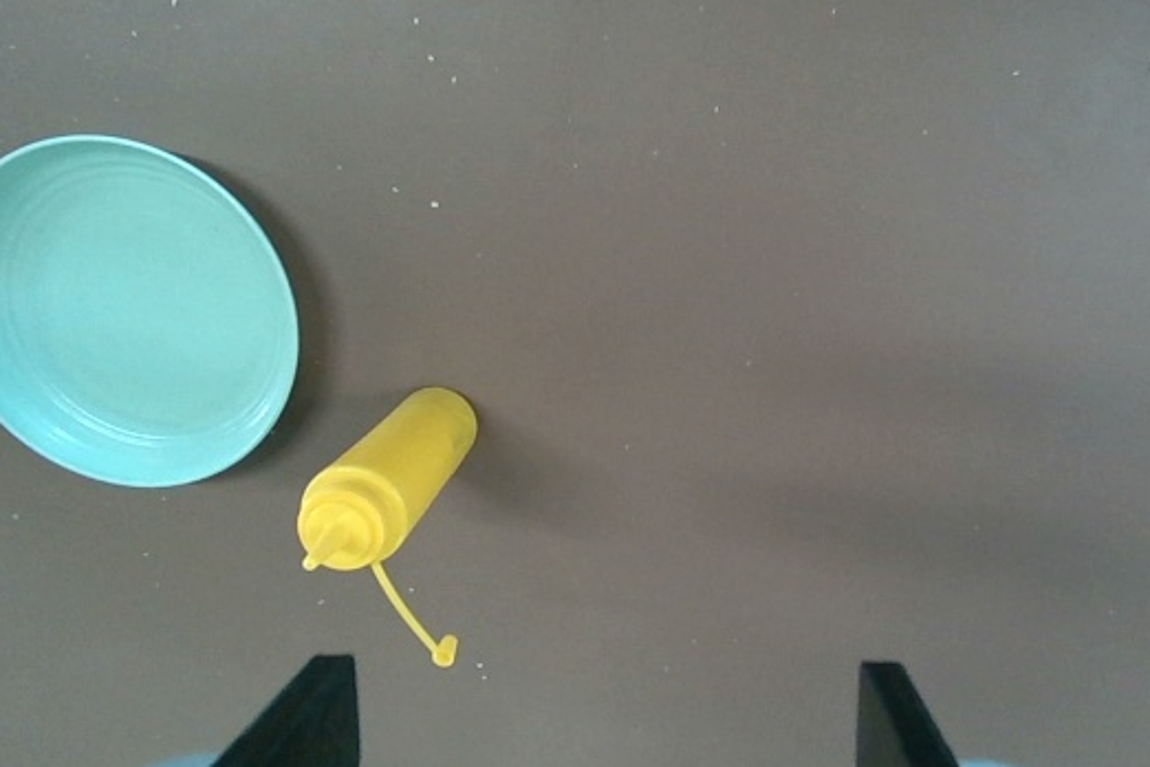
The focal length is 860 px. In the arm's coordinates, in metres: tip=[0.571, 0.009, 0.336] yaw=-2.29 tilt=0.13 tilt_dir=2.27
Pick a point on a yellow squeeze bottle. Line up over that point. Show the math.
Yellow squeeze bottle: pixel (362, 503)
Where the gripper would land: (659, 335)
Error right in the image ≈ -0.123 m
Error up in the image ≈ -0.044 m
Image right, in the arm's axes = (cos(yaw), sin(yaw)) = (cos(-2.29), sin(-2.29)) = (-0.659, -0.752)
Image up, in the arm's axes = (-sin(yaw), cos(yaw)) = (0.752, -0.659)
Move = error right × image right + error up × image up = -0.123 × (-0.659, -0.752) + (-0.044) × (0.752, -0.659) = (0.048, 0.121) m
Goal = tip + move = (0.571, 0.009) + (0.048, 0.121) = (0.619, 0.130) m
Length of the move = √(0.048² + 0.121²) = 0.130 m
Lined up before moving (within 0.02 m)? 0.130 ≥ 0.02, so no
